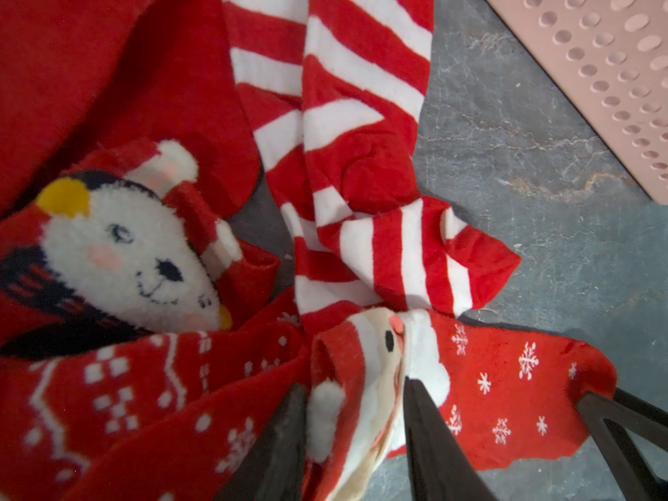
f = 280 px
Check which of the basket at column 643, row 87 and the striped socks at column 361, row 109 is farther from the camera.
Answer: basket
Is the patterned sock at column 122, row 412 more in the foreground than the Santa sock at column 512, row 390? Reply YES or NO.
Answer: YES
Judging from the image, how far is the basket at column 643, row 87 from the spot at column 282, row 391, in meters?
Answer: 0.262
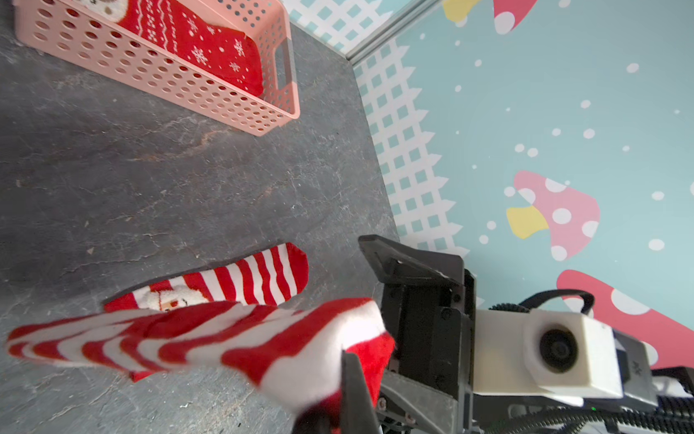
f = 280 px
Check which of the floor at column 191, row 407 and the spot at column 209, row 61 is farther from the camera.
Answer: spot at column 209, row 61
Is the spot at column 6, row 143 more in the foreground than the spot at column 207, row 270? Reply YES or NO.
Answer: YES
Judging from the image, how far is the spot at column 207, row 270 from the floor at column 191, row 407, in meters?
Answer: 0.132
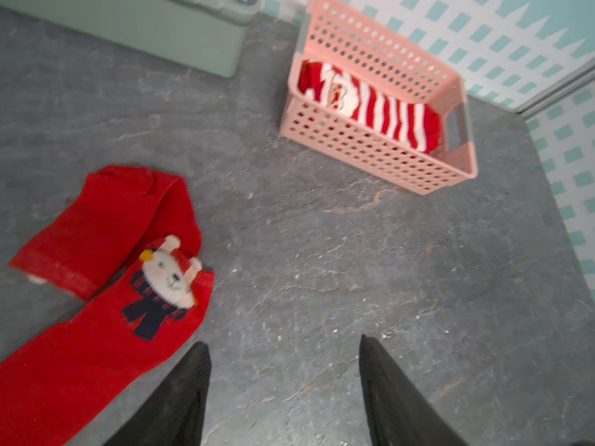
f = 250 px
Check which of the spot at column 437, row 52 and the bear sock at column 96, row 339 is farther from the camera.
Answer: spot at column 437, row 52
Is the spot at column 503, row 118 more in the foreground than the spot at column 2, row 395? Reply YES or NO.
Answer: NO
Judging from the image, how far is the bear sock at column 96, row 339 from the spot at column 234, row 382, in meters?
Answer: 0.130
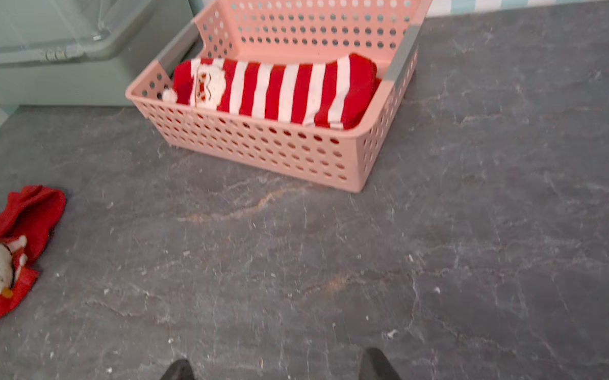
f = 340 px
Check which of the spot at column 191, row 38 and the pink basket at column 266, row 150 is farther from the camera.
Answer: spot at column 191, row 38
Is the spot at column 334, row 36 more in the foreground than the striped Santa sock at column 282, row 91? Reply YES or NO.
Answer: NO
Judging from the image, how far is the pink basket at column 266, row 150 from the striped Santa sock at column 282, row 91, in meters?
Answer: 0.074
